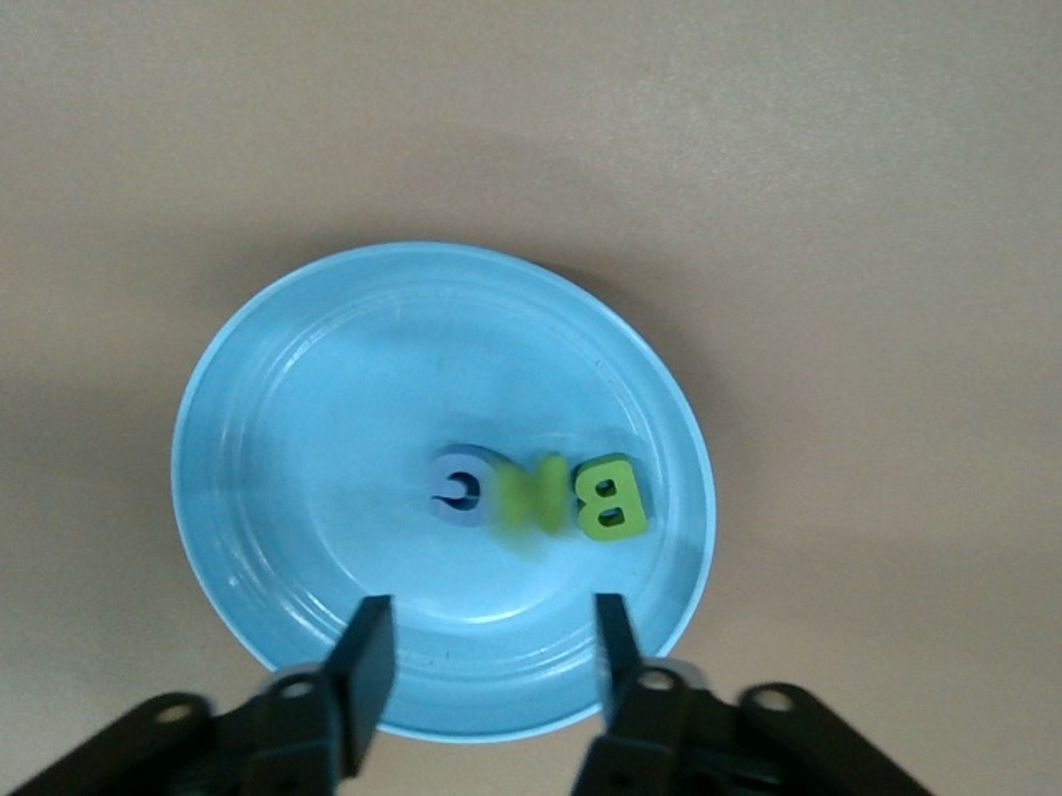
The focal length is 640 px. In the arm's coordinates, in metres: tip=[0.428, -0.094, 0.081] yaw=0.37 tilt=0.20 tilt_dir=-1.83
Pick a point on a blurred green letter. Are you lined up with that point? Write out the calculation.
Blurred green letter: at (531, 499)
Going straight down, the gripper lands at: (530, 497)
Gap right in the image ≈ 0.001 m
Gap up in the image ≈ -0.001 m
Image right, in the arm's axes = (cos(yaw), sin(yaw)) = (cos(0.37), sin(0.37)) = (0.932, 0.362)
Image up, in the arm's axes = (-sin(yaw), cos(yaw)) = (-0.362, 0.932)
Move = gap right * image right + gap up * image up = 0.001 * (0.932, 0.362) + (-0.001) * (-0.362, 0.932) = (0.001, -0.001) m
New position = tip + move = (0.428, -0.094) + (0.001, -0.001) = (0.429, -0.095) m
Length of the move = sqrt(0.001^2 + (-0.001)^2) = 0.001 m
Lined up (within 0.02 m)? 0.001 < 0.02, so yes
